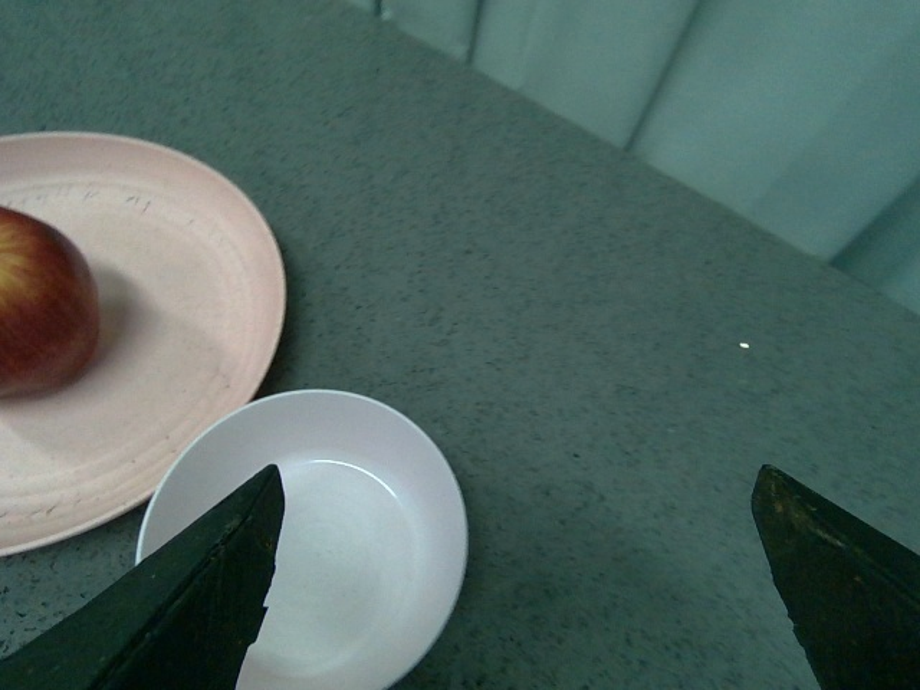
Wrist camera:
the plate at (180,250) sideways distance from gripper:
left: 17 centimetres
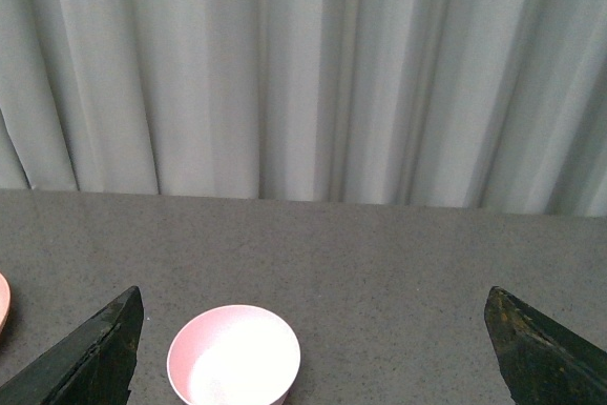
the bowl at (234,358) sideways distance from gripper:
left: 5 centimetres
